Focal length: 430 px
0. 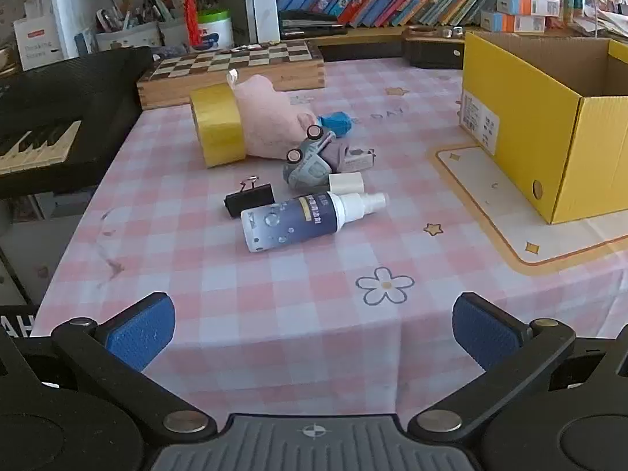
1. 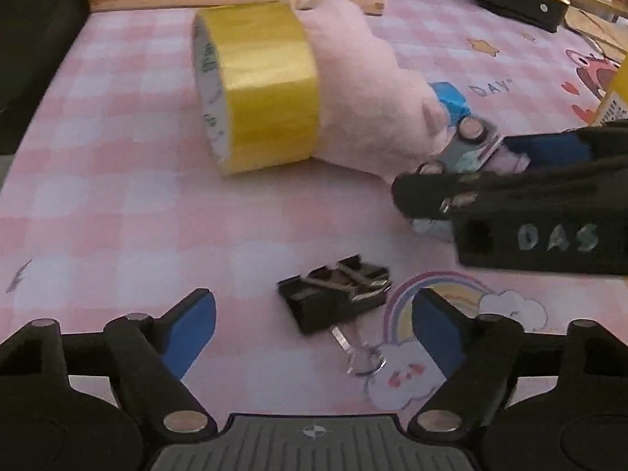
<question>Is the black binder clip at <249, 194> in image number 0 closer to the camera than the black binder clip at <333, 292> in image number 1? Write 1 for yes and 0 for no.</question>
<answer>0</answer>
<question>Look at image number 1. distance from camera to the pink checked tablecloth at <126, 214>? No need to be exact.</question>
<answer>~8 inches</answer>
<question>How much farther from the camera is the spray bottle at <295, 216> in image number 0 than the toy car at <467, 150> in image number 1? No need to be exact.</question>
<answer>6 inches</answer>
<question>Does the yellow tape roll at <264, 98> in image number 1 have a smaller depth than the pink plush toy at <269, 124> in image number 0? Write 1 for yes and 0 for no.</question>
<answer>1</answer>
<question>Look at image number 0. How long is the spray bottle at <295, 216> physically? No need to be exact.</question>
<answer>~5 inches</answer>
